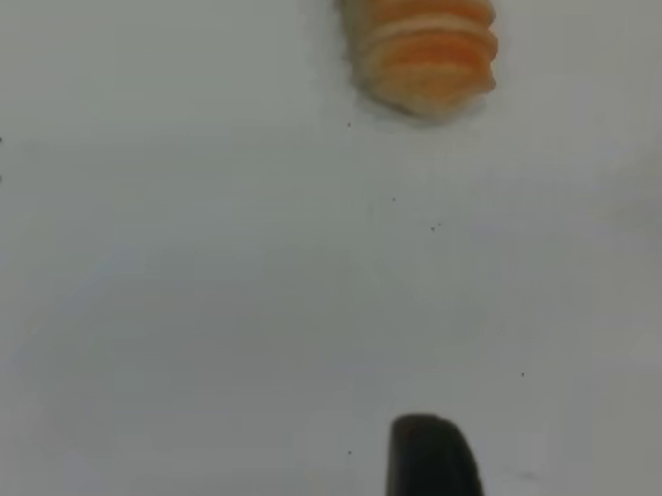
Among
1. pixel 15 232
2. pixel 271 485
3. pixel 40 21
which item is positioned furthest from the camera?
pixel 40 21

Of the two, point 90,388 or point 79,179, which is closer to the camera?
point 90,388

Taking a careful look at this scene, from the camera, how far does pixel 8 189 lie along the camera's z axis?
0.477 metres

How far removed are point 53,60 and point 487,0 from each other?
0.194 m

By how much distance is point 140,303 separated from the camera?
1.496 feet

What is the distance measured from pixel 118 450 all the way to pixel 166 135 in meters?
0.144

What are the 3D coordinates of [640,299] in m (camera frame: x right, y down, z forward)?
(0.124, 0.021, 0.474)

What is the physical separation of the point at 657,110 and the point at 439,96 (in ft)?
0.339

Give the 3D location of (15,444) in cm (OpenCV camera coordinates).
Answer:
(-11.8, 7.4, 42.3)

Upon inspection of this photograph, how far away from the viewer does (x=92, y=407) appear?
433 mm

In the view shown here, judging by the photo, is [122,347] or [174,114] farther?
[174,114]

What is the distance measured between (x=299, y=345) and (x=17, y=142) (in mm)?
154

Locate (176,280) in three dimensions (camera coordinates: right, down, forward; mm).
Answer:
(-63, 13, 462)

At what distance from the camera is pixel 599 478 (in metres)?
0.436

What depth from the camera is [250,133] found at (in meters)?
0.497

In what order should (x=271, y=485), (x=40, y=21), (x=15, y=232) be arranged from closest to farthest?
(x=271, y=485)
(x=15, y=232)
(x=40, y=21)

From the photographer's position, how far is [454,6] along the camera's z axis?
484 mm

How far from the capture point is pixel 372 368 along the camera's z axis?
0.449m

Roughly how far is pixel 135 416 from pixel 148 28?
0.188m

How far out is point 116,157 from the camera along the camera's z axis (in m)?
0.488

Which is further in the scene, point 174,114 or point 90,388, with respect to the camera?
point 174,114

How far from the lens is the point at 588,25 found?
53.5 cm

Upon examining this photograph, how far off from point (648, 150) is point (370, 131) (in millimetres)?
119
